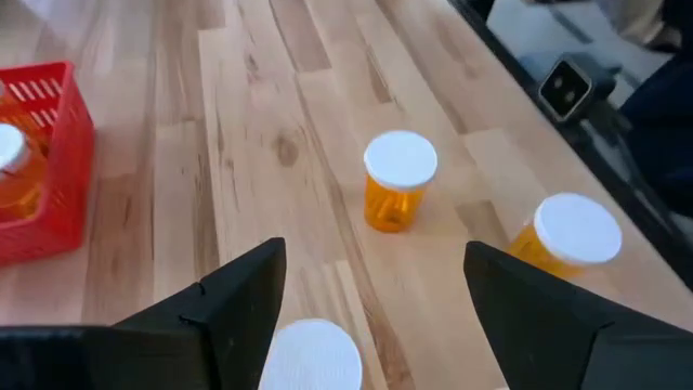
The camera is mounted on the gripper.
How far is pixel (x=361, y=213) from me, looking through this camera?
27.1 centimetres
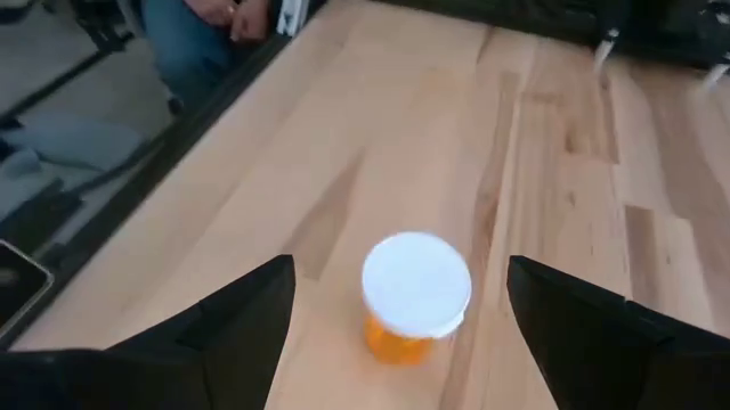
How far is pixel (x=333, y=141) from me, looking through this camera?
29.1 centimetres
